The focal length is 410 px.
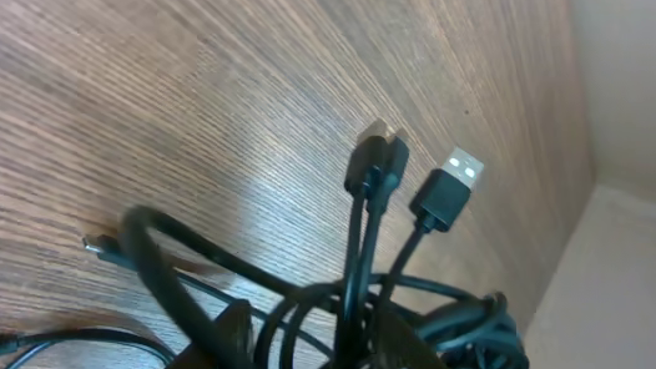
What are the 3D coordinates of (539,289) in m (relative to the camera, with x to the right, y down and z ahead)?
(0.369, 0.184, 0.714)

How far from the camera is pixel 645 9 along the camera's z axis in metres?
0.39

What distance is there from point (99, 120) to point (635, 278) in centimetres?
84.1

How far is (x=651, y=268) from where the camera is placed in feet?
2.26

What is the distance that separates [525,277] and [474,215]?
283 millimetres

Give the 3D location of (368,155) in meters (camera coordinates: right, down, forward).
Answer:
(0.014, -0.010, 0.141)

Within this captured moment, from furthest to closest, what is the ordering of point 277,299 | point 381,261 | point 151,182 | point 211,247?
1. point 381,261
2. point 277,299
3. point 211,247
4. point 151,182

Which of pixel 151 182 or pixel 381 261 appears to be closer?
pixel 151 182

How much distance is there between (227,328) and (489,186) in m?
0.39

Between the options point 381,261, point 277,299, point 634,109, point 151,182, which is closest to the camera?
point 151,182

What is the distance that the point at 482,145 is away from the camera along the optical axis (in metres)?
0.38

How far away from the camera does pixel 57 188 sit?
0.14 m

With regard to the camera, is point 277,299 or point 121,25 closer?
point 121,25

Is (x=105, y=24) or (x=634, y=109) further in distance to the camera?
(x=634, y=109)

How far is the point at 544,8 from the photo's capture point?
0.38 m

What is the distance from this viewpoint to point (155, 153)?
0.16 meters

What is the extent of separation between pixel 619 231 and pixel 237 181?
785mm

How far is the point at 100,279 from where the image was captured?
16.4cm

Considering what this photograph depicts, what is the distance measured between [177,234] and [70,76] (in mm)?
78

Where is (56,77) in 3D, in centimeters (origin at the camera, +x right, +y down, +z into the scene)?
(-9.1, -3.6, 13.2)

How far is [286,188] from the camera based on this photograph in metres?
0.22

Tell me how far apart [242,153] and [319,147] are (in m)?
0.05

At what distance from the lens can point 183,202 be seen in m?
0.18
